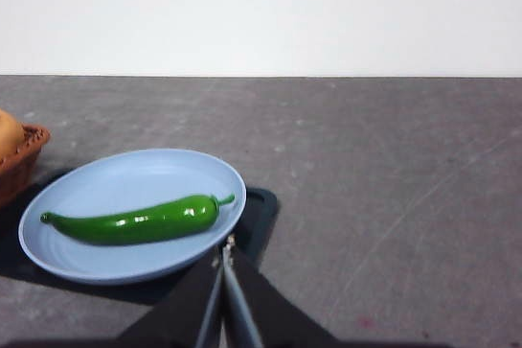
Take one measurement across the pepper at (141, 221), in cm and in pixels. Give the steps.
Actual size ~ 13.8 cm
Opposite edges: (59, 231), (218, 213)
Size in pixels = sqrt((218 - 59)**2 + (231 - 213)**2) = 160 px
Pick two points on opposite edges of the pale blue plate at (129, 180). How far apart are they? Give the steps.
Actual size ~ 19.1 cm
Opposite edges: (19, 239), (245, 194)
Size in pixels = sqrt((245 - 19)**2 + (239 - 194)**2) = 230 px
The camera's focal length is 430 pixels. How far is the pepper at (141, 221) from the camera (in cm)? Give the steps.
Depth = focal length * actual size / size in pixels = 430 * 13.8 / 160 = 37.1 cm
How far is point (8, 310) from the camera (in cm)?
32.8
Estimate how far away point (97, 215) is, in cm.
41.5
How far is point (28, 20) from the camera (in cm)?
79.7
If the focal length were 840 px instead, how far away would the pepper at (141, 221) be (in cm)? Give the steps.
Depth = focal length * actual size / size in pixels = 840 * 13.8 / 160 = 72.5 cm
